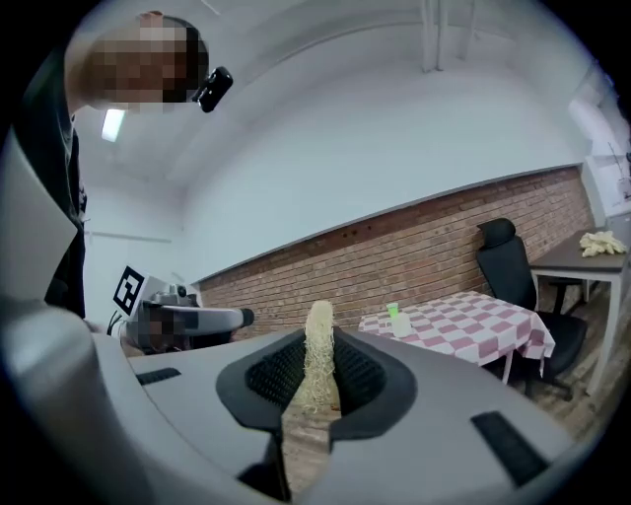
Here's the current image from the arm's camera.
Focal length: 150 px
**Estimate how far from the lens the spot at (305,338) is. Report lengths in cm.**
About 10.1 centimetres from the camera.

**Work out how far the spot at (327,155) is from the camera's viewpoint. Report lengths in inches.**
43.7 inches.

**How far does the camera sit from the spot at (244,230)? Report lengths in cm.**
Approximately 142.5 centimetres.

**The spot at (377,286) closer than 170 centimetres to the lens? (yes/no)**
Yes.

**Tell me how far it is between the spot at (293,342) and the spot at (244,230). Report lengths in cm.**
approx 155.5 centimetres

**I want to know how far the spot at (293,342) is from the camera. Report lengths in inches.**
Estimated at 3.4 inches.

